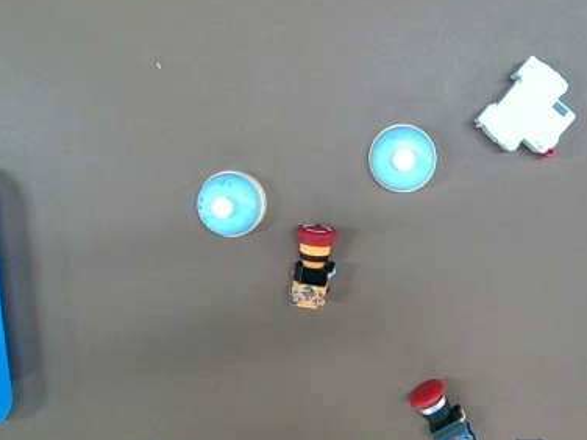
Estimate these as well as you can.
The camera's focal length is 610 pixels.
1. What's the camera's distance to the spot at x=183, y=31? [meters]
0.591 m.
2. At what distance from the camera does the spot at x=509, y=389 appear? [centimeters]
57.9 cm.
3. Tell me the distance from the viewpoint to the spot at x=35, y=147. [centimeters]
63.1 cm.
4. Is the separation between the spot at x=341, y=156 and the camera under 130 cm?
Yep.
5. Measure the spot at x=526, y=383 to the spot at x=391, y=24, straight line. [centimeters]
37.3 cm.
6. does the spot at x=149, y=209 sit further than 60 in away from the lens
Nope.
